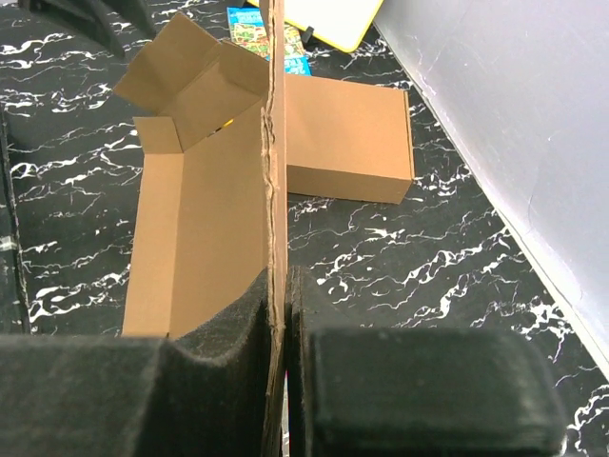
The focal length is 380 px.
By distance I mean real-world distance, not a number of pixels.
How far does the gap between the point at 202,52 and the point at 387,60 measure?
0.478 metres

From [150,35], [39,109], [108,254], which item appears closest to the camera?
[150,35]

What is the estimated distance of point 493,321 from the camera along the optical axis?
54.6 cm

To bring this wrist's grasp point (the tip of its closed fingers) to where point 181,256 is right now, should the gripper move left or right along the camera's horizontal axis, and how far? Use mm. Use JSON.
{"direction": "left", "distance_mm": 156}

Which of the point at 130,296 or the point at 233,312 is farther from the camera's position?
the point at 130,296

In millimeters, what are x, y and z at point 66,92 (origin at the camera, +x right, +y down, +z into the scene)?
(-396, -230, 613)

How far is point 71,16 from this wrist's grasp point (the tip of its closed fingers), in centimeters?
34.8

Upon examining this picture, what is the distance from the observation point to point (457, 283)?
564 millimetres

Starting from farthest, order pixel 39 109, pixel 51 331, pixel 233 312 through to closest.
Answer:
pixel 39 109, pixel 51 331, pixel 233 312

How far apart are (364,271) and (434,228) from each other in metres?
0.143

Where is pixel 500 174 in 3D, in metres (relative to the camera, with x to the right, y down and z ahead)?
(0.331, -0.097, 0.632)

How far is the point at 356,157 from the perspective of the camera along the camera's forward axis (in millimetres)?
559

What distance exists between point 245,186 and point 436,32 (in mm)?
503

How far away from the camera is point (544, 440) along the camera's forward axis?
0.029 meters

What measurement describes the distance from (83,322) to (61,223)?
0.149 meters

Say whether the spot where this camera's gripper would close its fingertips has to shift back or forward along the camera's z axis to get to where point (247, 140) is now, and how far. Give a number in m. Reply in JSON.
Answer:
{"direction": "forward", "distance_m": 0.282}

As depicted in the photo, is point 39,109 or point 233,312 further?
point 39,109

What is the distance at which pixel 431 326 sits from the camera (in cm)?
53.0

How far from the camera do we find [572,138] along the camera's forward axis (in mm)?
514

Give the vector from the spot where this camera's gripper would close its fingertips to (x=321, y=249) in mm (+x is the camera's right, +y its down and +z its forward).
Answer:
(32, 10, 407)

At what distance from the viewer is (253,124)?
0.425 m

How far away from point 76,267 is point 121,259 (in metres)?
0.057

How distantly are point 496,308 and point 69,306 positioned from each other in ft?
1.945

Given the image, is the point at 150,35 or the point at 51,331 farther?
the point at 51,331

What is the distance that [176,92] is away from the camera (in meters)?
0.449

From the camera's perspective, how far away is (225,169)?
0.458m

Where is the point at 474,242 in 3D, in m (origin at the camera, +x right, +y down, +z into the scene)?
(0.271, 0.016, 0.598)
